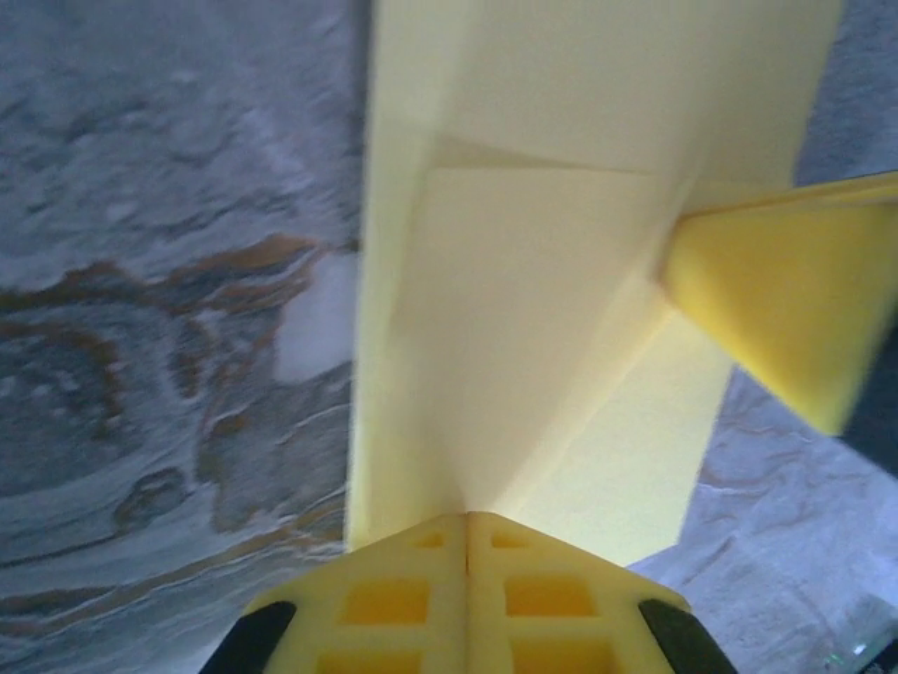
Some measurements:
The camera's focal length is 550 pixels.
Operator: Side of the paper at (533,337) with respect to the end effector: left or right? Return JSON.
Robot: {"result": "right"}
